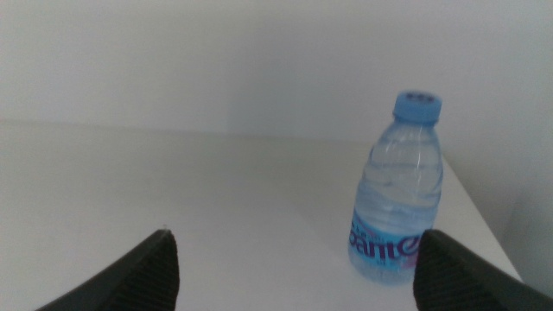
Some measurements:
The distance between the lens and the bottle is 30.4 centimeters.
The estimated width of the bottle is 6.3 centimeters.
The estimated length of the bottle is 16.5 centimeters.
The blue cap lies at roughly 27.9 centimeters from the camera.
